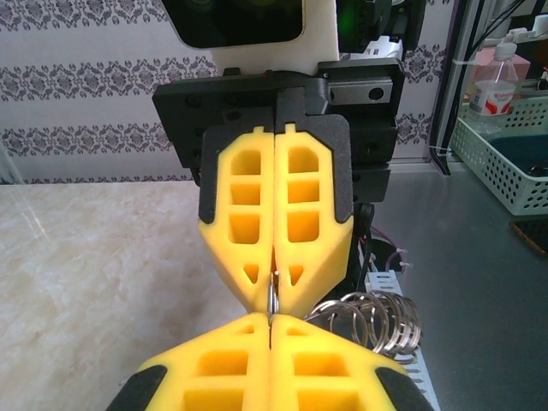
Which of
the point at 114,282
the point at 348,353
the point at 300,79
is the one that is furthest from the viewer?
the point at 114,282

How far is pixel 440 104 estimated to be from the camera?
0.667 metres

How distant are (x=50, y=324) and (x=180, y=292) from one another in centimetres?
17.6

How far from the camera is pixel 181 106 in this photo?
0.447 feet

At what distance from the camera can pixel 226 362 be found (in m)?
0.074

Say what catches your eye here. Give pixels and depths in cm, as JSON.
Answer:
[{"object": "basket", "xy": [505, 175], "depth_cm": 57.2}]

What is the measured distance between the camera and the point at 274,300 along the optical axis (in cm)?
10.2

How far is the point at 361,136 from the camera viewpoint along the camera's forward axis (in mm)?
148

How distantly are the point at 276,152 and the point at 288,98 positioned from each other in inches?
0.93

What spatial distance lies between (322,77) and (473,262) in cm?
47.4

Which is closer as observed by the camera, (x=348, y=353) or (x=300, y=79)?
(x=348, y=353)

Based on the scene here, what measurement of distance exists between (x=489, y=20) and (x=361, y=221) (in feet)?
1.483

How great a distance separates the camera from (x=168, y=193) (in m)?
0.701

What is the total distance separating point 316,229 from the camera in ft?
0.373

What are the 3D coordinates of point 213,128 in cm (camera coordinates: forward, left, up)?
(12.6, 2.0, 3.0)

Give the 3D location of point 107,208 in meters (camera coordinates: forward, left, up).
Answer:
(0.670, 0.321, 0.000)

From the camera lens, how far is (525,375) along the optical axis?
362 mm

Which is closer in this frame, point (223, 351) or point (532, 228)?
point (223, 351)
